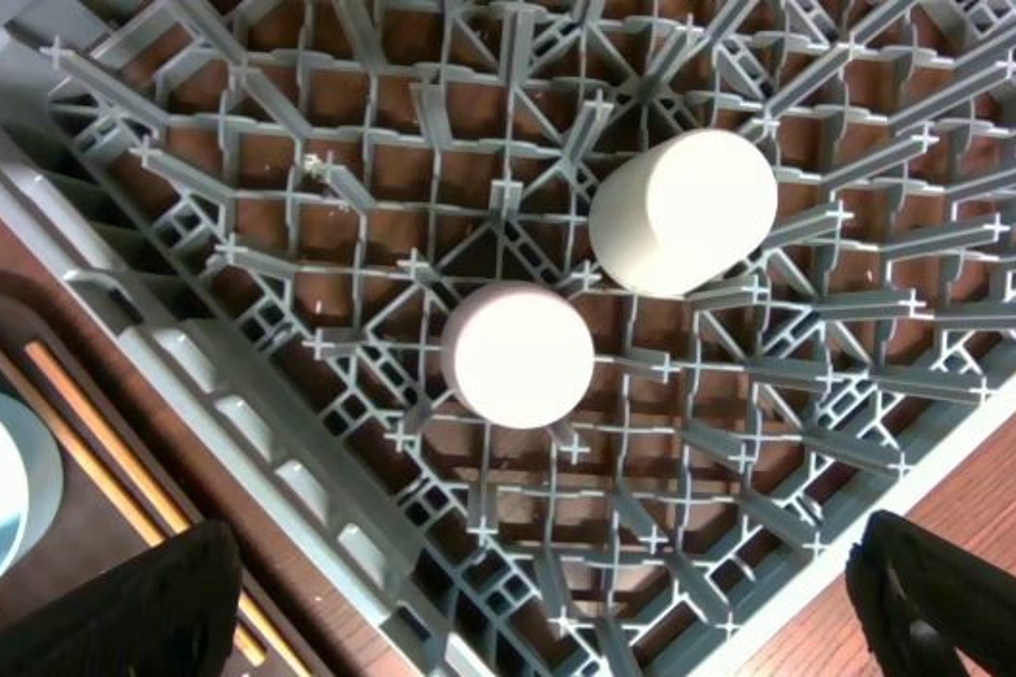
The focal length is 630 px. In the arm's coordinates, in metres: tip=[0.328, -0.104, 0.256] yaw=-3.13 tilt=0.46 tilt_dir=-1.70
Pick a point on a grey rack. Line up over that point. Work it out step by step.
Grey rack: pixel (522, 602)
Spot straight below the gripper: (504, 418)
Gap right in the image ≈ 0.011 m
Gap up in the image ≈ -0.103 m
Image right, in the arm's axes = (cos(yaw), sin(yaw)) = (cos(-3.13), sin(-3.13)) = (-1.000, -0.012)
Image up, in the arm's axes = (-sin(yaw), cos(yaw)) = (0.012, -1.000)
Move = gap right × image right + gap up × image up = 0.011 × (-1.000, -0.012) + (-0.103) × (0.012, -1.000) = (-0.012, 0.103) m
New position = tip + move = (0.328, -0.104) + (-0.012, 0.103) = (0.316, -0.001) m
Length of the move = √((-0.012)² + 0.103²) = 0.104 m
Lined up before the move (within 0.02 m)? 0.104 ≥ 0.02, so no
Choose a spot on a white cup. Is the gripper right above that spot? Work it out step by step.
White cup: pixel (684, 204)
Spot straight below the gripper: (504, 418)
Gap right in the image ≈ 0.071 m
Gap up in the image ≈ 0.098 m
Image right, in the arm's axes = (cos(yaw), sin(yaw)) = (cos(-3.13), sin(-3.13)) = (-1.000, -0.012)
Image up, in the arm's axes = (-sin(yaw), cos(yaw)) = (0.012, -1.000)
Move = gap right × image right + gap up × image up = 0.071 × (-1.000, -0.012) + 0.098 × (0.012, -1.000) = (-0.070, -0.099) m
New position = tip + move = (0.328, -0.104) + (-0.070, -0.099) = (0.258, -0.203) m
Length of the move = √((-0.070)² + (-0.099)²) = 0.121 m
Lined up (within 0.02 m)? 0.121 ≥ 0.02, so no
